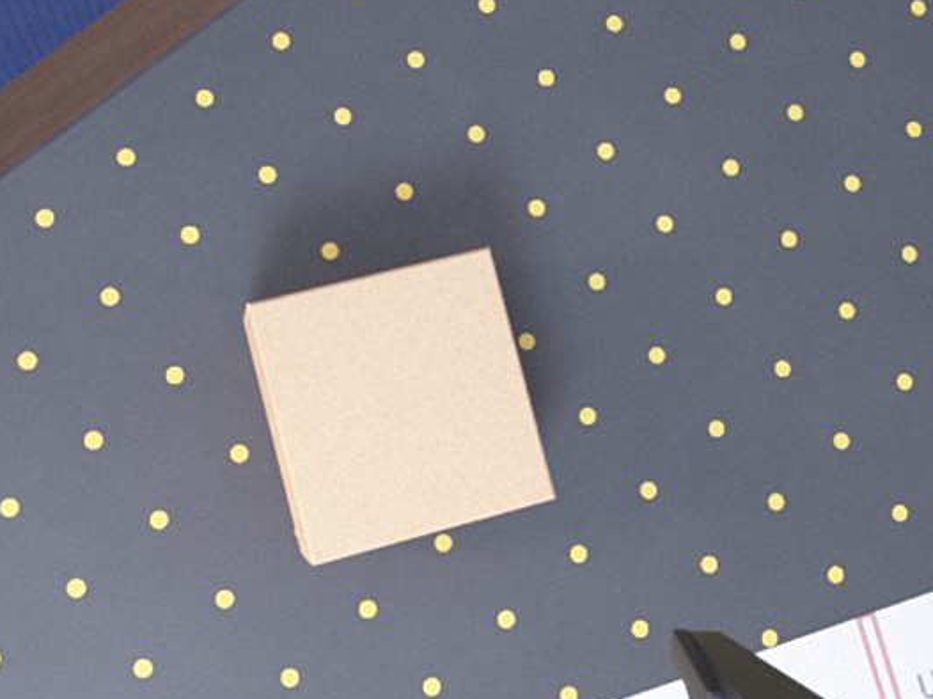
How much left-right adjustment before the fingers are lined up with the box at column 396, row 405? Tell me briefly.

0.021 m to the right, roughly.

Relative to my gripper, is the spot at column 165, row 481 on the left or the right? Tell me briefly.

Left, as far as I can tell.

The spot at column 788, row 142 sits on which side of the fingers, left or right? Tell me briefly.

I'd say right.

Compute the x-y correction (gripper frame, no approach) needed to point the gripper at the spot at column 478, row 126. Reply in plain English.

Needs 0.045 m to the right and 0.056 m up to point at the spot at column 478, row 126.

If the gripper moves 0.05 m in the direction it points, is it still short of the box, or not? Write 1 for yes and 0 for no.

1

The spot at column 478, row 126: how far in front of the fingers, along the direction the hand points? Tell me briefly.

0.187 m or so.

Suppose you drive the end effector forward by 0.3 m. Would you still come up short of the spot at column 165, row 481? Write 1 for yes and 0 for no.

0

